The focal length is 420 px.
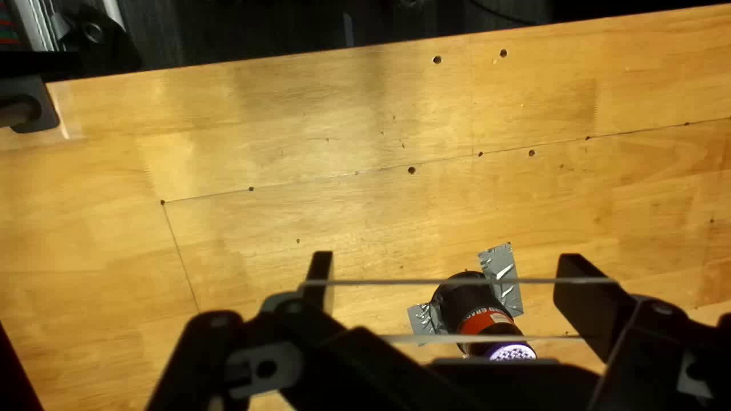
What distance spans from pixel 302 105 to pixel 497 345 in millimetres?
349

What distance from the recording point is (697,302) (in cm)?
67.1

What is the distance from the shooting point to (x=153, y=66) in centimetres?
119.0

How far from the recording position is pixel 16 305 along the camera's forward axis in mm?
504

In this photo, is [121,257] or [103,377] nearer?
[121,257]

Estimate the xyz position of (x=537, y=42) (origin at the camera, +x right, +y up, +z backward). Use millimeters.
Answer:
(200, 194, -493)

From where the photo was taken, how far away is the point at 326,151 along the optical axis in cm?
49.8

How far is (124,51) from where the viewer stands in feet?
3.818

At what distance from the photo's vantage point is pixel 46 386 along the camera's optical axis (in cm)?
54.8

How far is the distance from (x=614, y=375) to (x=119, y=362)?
62.3 cm

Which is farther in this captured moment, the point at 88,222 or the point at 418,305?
the point at 418,305

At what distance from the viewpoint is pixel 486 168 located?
537 millimetres

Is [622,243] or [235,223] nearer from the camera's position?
[235,223]

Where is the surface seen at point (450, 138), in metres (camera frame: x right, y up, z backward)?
(0.102, 0.085, -0.516)

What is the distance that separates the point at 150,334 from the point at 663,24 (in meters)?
0.748

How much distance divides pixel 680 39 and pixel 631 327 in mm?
578

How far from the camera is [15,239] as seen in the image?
0.478 m

